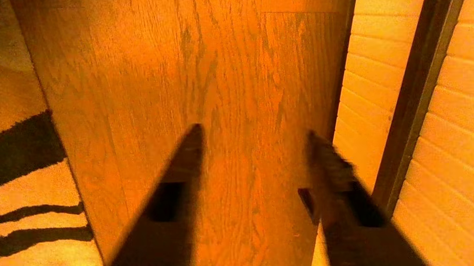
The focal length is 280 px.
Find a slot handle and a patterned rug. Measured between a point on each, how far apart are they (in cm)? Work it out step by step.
Slot handle: at (414, 97), depth ~ 22.2 cm
Patterned rug: at (6, 169), depth ~ 47.1 cm
Gap across the image ~ 54.1 cm
Depth gap = 47.1 - 22.2 = 24.9 cm
Distance = sqrt(gap across the image**2 + depth gap**2) = sqrt(54.1**2 + 24.9**2) = 59.6 cm
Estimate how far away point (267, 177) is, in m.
0.54
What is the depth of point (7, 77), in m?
0.41
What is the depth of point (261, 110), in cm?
47.3
